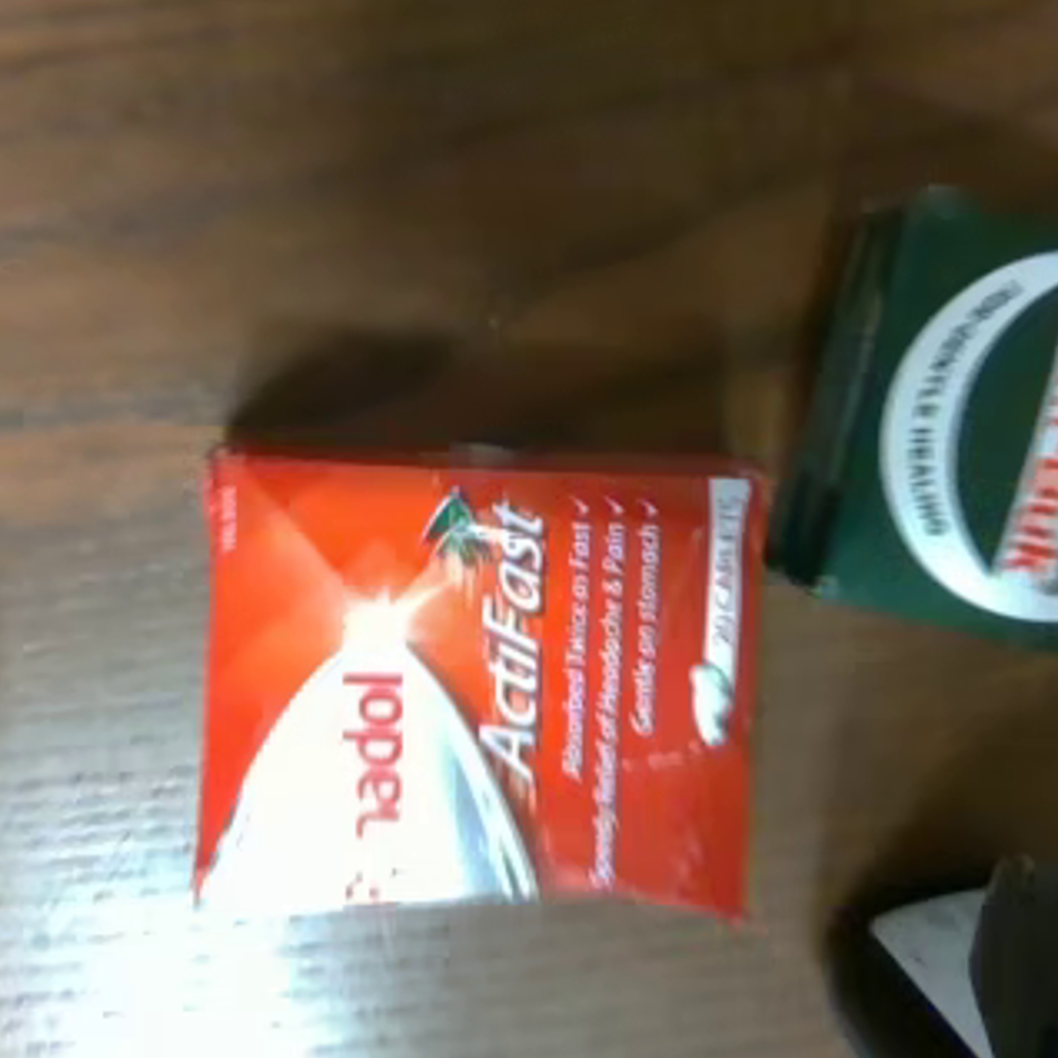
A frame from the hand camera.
Prompt: Estimate how far from the lens the red ActiFast box is. No need to be exact.
Response: 0.16 m

Prompt: How wide is the red ActiFast box, so I know how far to open the claw? No need to be exact.
Response: 0.08 m

